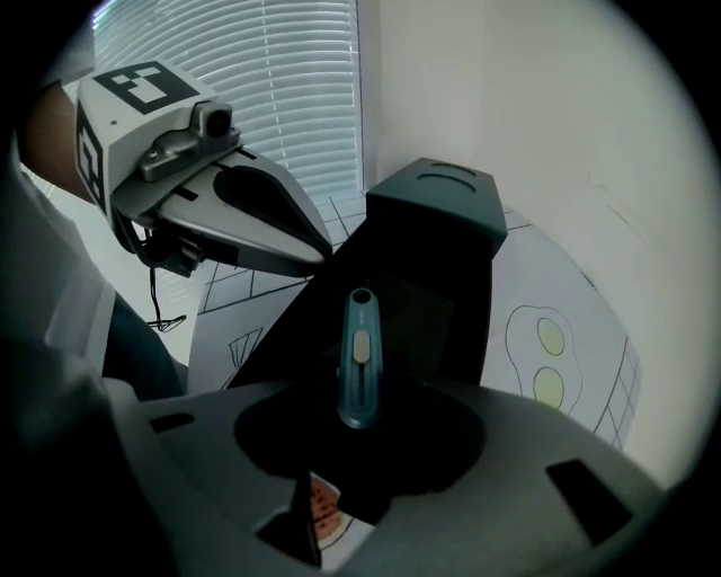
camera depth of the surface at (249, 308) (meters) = 0.167
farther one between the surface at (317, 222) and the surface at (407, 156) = surface at (407, 156)
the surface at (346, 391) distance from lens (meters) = 0.094
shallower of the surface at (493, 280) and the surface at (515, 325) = surface at (515, 325)
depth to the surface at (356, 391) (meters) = 0.095
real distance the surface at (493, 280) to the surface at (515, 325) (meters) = 0.061
